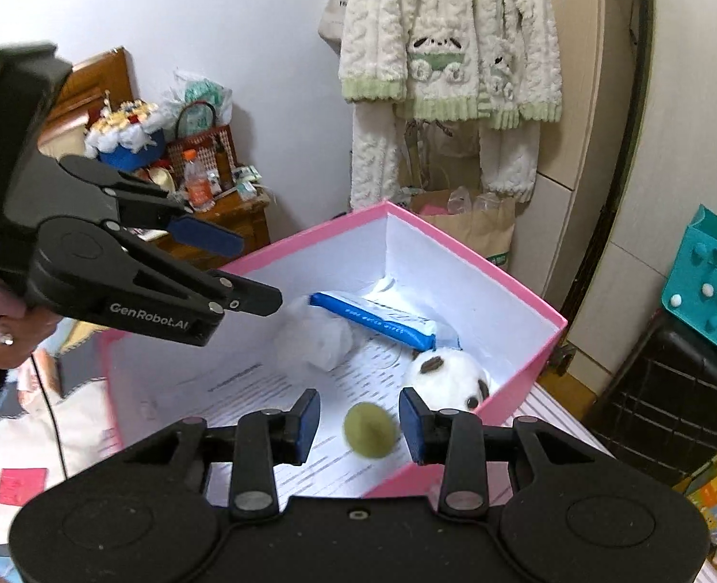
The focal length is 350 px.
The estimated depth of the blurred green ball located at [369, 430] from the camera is 24.7 centimetres.
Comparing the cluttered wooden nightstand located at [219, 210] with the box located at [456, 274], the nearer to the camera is the box.
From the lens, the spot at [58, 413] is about 51.4 centimetres away.
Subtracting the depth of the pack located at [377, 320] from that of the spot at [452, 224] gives 63.9 centimetres.
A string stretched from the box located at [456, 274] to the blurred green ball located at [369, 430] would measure 14.9 centimetres.
